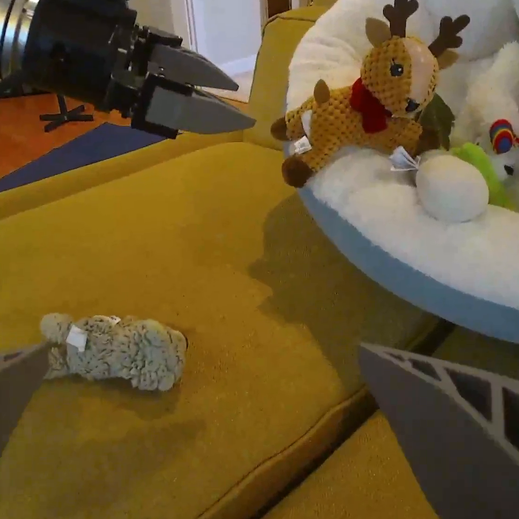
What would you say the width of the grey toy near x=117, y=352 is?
5.4 cm
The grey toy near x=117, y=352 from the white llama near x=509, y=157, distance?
42.2 cm
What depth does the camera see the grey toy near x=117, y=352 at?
37.2 cm
